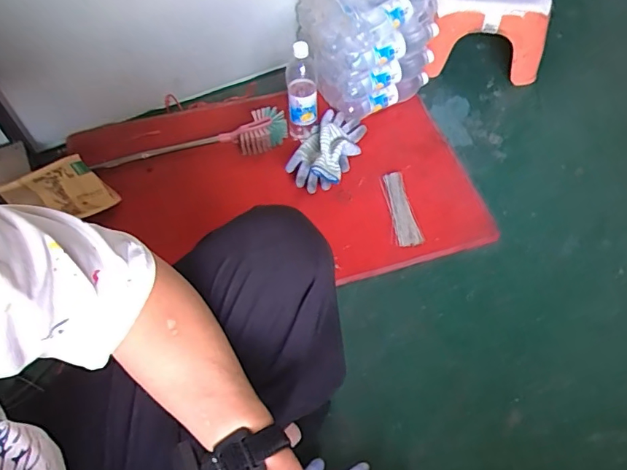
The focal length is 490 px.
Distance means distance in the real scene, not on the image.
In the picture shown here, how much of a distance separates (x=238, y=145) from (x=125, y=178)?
270mm

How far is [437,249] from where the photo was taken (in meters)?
0.992

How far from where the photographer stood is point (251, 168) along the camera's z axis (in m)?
1.141

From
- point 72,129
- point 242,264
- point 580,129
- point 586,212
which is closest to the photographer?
point 242,264

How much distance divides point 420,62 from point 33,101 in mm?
966

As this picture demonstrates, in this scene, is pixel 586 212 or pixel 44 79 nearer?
pixel 586 212

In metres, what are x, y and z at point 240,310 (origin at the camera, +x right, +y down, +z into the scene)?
(-0.068, 0.070, 0.456)

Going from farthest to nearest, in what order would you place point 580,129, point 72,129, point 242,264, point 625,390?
point 72,129 > point 580,129 > point 625,390 > point 242,264

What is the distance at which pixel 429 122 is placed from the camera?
45.88 inches

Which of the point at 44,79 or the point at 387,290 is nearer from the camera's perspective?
the point at 387,290

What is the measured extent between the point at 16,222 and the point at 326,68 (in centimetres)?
99.1

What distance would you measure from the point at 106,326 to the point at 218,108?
0.956 metres

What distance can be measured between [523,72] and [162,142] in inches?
36.07

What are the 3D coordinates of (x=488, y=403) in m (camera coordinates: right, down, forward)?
(0.293, 0.282, 0.821)

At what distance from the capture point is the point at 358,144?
113.0 cm

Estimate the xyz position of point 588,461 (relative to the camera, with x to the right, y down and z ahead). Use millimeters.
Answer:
(435, 358, 777)

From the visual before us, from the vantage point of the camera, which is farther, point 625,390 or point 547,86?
point 547,86

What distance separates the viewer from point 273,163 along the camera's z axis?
1.140 m

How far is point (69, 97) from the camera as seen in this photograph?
4.114 ft

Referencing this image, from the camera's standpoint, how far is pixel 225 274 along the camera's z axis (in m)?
0.454

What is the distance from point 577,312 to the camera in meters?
0.909

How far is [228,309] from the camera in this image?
0.458 metres

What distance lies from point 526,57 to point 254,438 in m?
1.169
